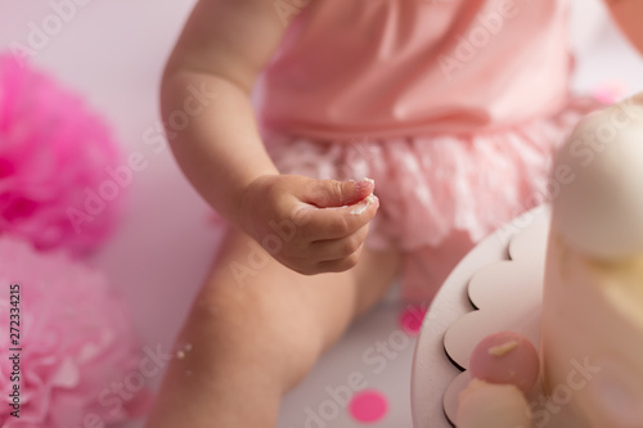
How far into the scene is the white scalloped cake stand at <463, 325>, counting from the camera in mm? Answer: ~674 millimetres
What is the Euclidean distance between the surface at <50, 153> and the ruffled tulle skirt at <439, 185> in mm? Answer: ~323 millimetres
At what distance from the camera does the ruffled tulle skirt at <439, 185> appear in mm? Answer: ~864 millimetres
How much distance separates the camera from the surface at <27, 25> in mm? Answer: ~1176 millimetres
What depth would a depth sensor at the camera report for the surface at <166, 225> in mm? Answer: ~1009 millimetres
